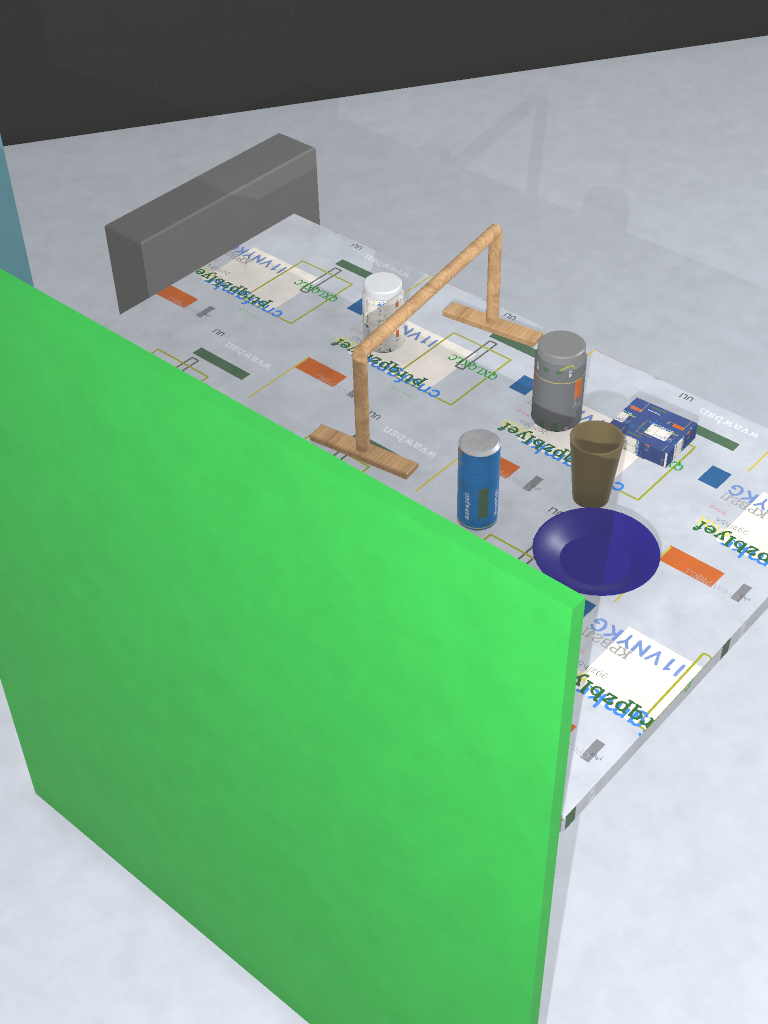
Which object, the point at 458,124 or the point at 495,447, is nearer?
the point at 495,447

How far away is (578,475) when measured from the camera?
1821 mm

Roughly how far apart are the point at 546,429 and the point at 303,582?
1.910ft

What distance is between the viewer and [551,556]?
5.831ft

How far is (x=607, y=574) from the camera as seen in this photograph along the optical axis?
69.26 inches

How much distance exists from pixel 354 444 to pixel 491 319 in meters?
0.348

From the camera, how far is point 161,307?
2220 mm

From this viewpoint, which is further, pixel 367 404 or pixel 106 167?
pixel 106 167

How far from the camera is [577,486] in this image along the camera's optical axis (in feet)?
6.030

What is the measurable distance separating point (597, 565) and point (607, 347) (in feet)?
6.286

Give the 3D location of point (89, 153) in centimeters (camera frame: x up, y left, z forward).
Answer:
(112.1, 92.1, 440.6)

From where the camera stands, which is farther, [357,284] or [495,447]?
[357,284]

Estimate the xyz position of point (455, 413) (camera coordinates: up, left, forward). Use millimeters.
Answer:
(140, -102, 2009)

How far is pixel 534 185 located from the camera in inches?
165.71

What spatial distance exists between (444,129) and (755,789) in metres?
2.610

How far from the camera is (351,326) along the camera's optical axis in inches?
85.51

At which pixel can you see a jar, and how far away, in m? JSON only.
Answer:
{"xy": [381, 306], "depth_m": 2.056}

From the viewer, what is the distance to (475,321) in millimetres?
2156
